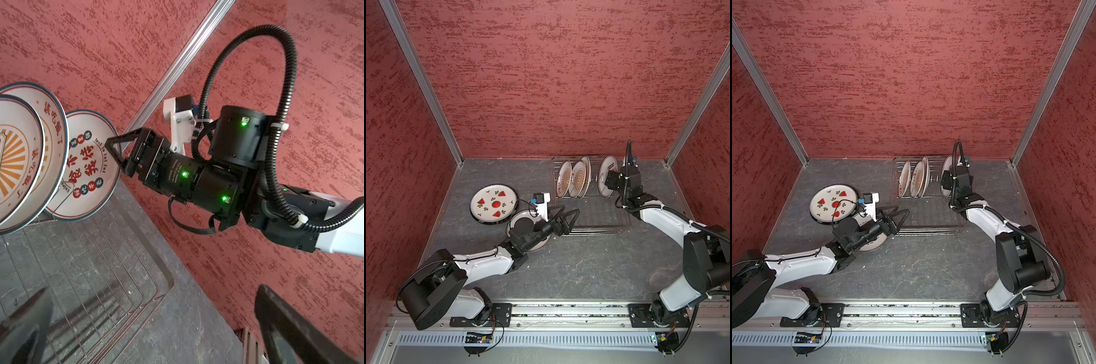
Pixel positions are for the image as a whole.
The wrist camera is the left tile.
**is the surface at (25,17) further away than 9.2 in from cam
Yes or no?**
Yes

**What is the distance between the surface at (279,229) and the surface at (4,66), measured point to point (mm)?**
554 mm

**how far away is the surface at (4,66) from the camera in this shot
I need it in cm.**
36.9 cm

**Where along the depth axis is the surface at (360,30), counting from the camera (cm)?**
61.1 cm

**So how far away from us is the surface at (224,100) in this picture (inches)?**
28.1 in

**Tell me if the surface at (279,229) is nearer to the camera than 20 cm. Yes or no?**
No

